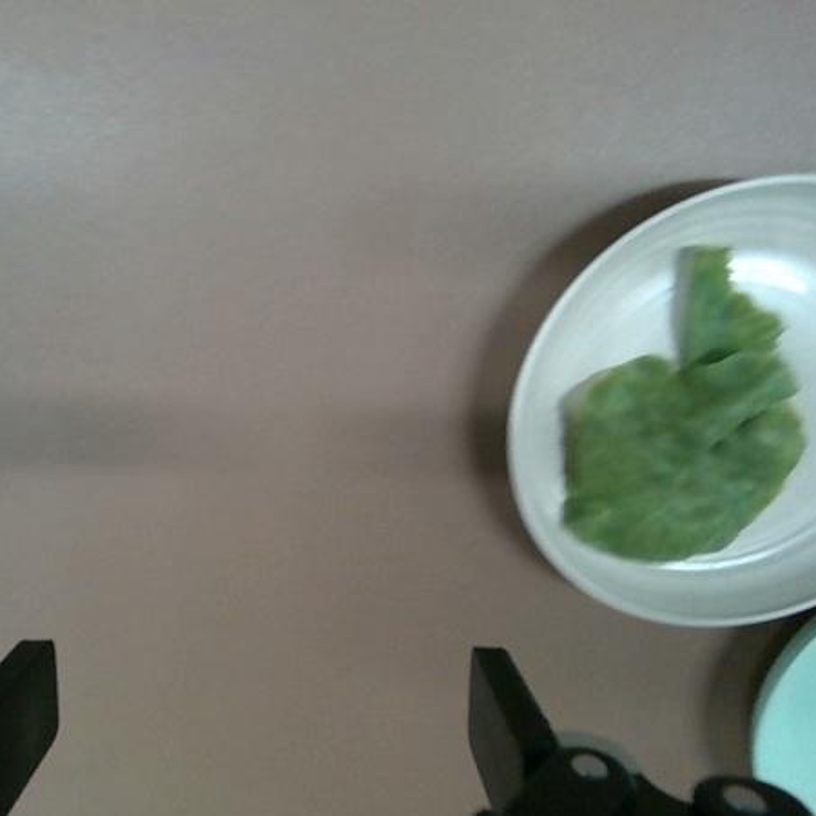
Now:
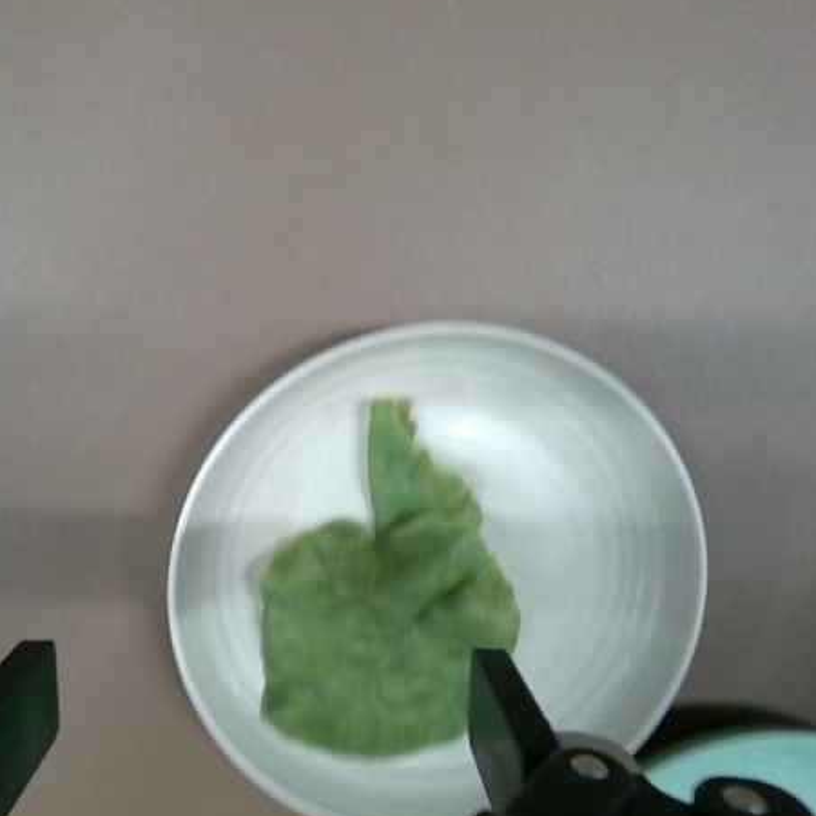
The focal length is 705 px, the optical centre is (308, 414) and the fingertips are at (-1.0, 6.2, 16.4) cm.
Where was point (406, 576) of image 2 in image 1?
[718, 405]
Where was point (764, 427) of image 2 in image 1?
out of view
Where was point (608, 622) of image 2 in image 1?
out of view
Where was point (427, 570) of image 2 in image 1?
[739, 400]
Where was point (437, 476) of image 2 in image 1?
[754, 317]
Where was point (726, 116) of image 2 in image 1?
out of view
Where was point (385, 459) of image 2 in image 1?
[705, 302]
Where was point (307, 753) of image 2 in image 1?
[596, 555]
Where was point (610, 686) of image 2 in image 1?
out of view
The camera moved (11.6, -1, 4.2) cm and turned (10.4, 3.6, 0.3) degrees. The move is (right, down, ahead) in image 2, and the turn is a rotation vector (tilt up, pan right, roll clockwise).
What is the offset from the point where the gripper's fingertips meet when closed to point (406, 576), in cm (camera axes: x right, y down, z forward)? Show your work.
Match in image 1: (718, 405)
Lens distortion: small
With the camera's turn undone = (718, 405) rotated by (-10.4, -3.6, -0.3) degrees = (666, 530)
Shift in x = 666 - 406 = 260 px
Pixels from centre = 666 - 308 = 358 px
Depth = (focal length * move right - pixels from centre * move ahead) / shift = (705 * 11.6 - 358 * 4.2) / 260 = (8178 - 1503.6) / 260 = 6674.4 / 260 = 25.7 cm
Right of the camera = (x - centre x) * depth / focal length = (406 - 308) * 25.7 / 705 = 3.6 cm
Down from the camera = (y - centre y) * depth / focal length = (576 - 414) * 25.7 / 705 = 5.9 cm
From the fingertips = (right, down, depth) - fingertips = (3.6, 5.9, 25.7) - (-1.0, 6.2, 16.4) = (4.6, -0.3, 9.3) cm
Is that point where the fingertips would close? no
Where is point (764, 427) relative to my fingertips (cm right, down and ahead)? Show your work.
Match in image 1: out of view, so can't triangulate
Depth by eye ≈ 27.6 cm
Right of the camera = (x - centre x) * depth / focal length = (764 - 308) * 27.6 / 705 = 17.9 cm
Down from the camera = (y - centre y) * depth / focal length = (427 - 414) * 27.6 / 705 = 0.5 cm
From the fingertips = (right, down, depth) - fingertips = (17.9, 0.5, 27.6) - (-1.0, 6.2, 16.4) = (18.9, -5.7, 11.2) cm
Is that point where the fingertips would close? no
